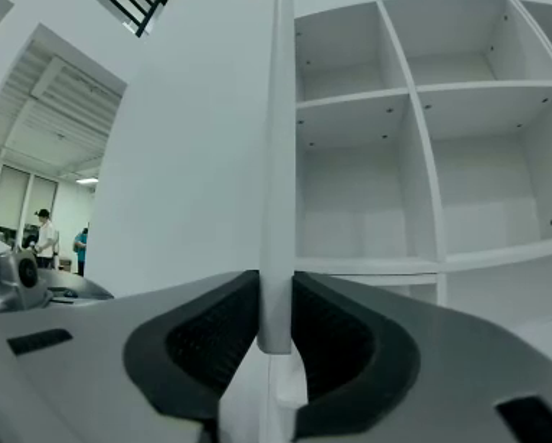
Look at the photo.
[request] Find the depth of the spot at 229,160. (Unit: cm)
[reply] 77.6 cm
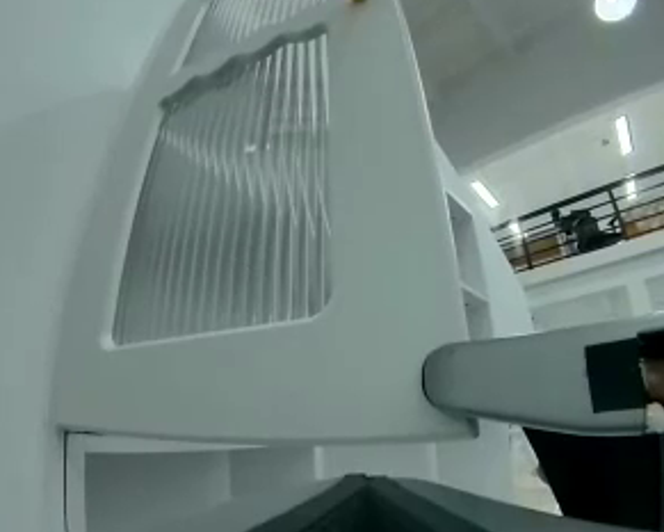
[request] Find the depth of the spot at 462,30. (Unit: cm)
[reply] 392.3 cm
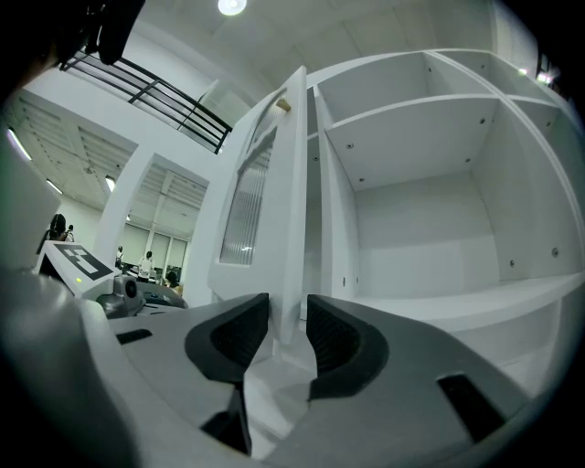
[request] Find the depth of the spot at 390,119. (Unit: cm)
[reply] 18.2 cm
